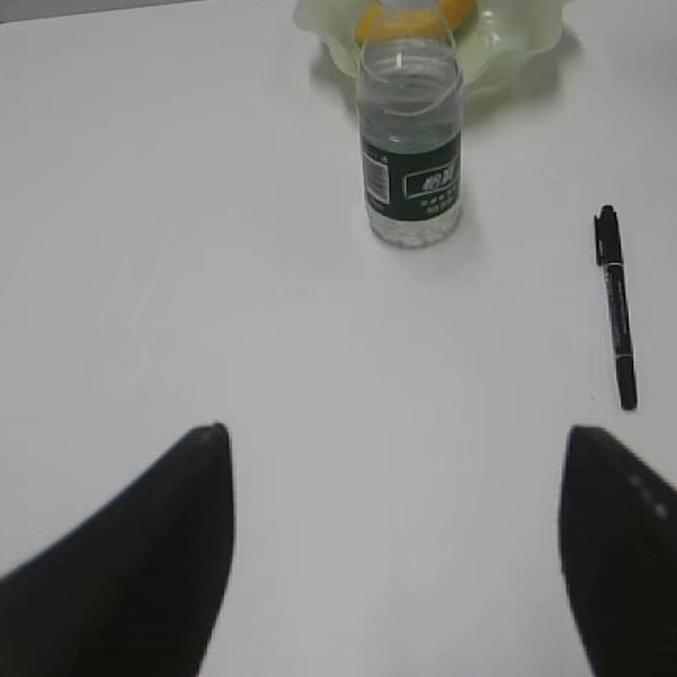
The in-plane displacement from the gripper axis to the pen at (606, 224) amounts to 13.5 cm to the right and 6.4 cm down.
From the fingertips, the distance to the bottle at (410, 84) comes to 30.9 cm.
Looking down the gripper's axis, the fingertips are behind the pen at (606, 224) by 35.0 cm.
